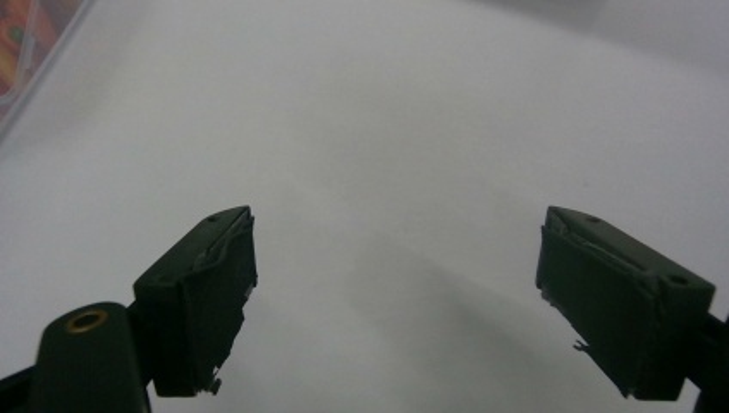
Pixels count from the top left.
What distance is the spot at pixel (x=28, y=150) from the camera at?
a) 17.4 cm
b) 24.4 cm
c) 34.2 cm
a) 17.4 cm
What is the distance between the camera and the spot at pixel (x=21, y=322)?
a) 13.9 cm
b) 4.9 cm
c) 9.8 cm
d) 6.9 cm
a) 13.9 cm
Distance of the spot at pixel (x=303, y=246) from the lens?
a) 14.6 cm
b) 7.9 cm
a) 14.6 cm
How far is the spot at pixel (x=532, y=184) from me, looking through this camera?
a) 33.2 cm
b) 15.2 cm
b) 15.2 cm
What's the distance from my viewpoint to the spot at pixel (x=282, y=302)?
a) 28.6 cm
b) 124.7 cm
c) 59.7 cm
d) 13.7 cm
d) 13.7 cm
